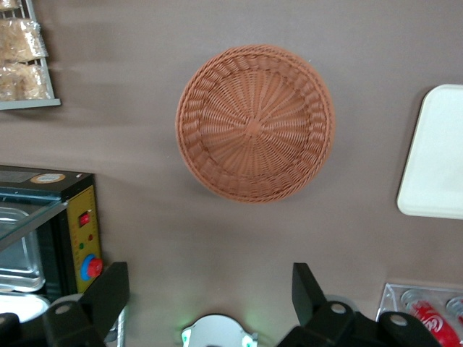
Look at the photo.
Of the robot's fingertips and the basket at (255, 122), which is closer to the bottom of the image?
the robot's fingertips
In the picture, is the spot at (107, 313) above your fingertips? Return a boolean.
false
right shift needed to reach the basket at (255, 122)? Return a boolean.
true
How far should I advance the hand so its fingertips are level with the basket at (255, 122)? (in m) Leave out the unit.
0.412
